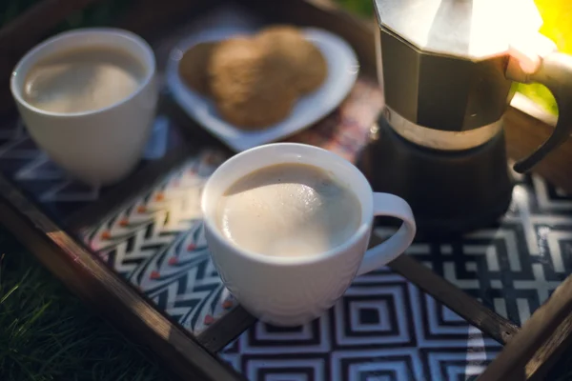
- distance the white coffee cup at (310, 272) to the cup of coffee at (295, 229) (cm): 2.8
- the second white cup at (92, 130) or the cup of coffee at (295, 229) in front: cup of coffee
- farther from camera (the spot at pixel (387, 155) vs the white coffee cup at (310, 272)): spot at pixel (387, 155)
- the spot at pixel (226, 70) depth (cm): 67.5
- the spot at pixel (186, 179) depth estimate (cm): 64.4
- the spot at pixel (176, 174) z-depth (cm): 64.7
